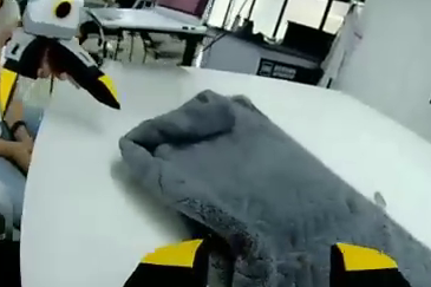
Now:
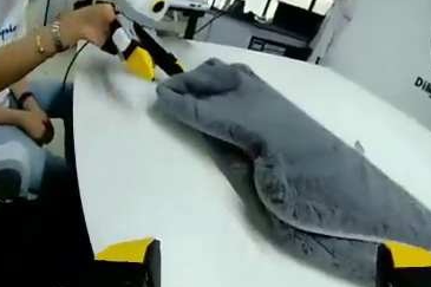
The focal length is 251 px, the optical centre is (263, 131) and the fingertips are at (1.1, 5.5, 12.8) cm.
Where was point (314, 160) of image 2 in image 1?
[323, 230]
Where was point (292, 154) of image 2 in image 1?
[294, 223]
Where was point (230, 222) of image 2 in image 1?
out of view
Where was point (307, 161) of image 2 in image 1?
[314, 234]
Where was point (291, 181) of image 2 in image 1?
[288, 279]
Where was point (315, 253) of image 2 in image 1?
out of view
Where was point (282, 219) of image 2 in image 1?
out of view
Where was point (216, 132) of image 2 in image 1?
[187, 211]
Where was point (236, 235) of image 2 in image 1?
out of view
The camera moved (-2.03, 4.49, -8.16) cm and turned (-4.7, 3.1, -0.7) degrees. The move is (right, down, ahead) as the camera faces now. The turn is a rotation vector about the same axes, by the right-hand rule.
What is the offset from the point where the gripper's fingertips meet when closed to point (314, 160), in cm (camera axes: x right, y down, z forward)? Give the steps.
Match in image 1: (323, 230)
Lens distortion: too large to triangulate
Estimated depth: about 33.3 cm
Right of the camera = (x - centre x) * depth / focal length = (314 - 263) * 33.3 / 251 = 6.8 cm
Down from the camera = (y - centre y) * depth / focal length = (160 - 131) * 33.3 / 251 = 3.8 cm
From the fingertips = (right, down, depth) - fingertips = (6.8, 3.8, 33.3) - (1.1, 5.5, 12.8) = (5.7, -1.7, 20.5) cm
Is that point where the fingertips would close? no
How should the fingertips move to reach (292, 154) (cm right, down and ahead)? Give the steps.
Match in image 1: (294, 223)
Lens distortion: too large to triangulate
Estimated depth: about 32.7 cm
Right of the camera = (x - centre x) * depth / focal length = (292 - 263) * 32.7 / 251 = 3.8 cm
Down from the camera = (y - centre y) * depth / focal length = (154 - 131) * 32.7 / 251 = 3.0 cm
From the fingertips = (right, down, depth) - fingertips = (3.8, 3.0, 32.7) - (1.1, 5.5, 12.8) = (2.7, -2.5, 19.9) cm
Is that point where the fingertips would close? no
